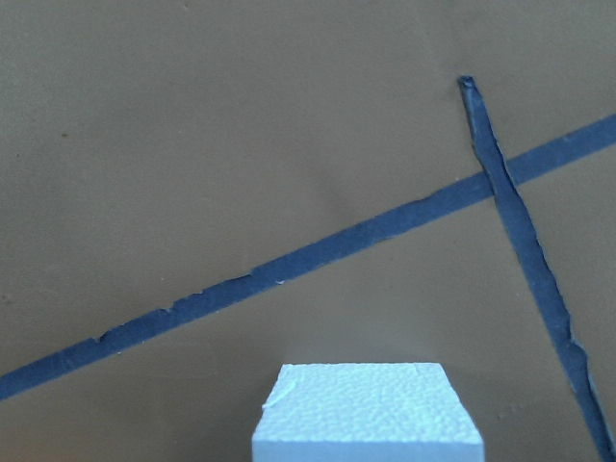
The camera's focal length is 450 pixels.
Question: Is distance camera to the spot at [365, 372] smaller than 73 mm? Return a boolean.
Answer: false

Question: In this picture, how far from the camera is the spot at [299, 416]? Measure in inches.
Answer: Estimated at 5.0 in.

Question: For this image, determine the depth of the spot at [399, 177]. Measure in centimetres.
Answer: 16.4 cm.

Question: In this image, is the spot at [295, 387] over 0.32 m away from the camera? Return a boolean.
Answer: false

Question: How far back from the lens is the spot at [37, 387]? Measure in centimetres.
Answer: Looks like 18.3 cm.

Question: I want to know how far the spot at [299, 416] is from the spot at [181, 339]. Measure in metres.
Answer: About 0.069 m apart.

